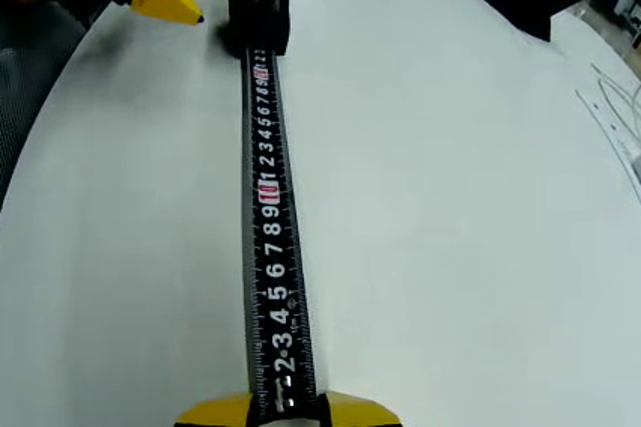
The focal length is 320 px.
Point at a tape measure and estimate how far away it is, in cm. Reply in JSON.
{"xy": [276, 305], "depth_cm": 12.8}
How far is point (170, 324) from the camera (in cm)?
14.1
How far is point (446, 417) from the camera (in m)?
0.12
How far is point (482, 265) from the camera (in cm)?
14.9
